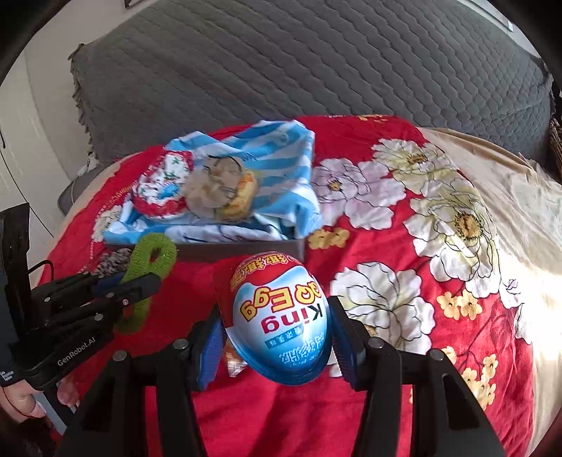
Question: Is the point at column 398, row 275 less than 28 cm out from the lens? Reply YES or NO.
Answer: YES

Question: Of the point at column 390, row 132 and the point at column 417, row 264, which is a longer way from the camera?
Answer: The point at column 390, row 132

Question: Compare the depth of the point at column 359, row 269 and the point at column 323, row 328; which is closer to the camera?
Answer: The point at column 323, row 328

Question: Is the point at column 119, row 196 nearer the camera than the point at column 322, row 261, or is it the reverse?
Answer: The point at column 322, row 261

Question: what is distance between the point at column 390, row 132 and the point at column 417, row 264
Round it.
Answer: Approximately 30 cm

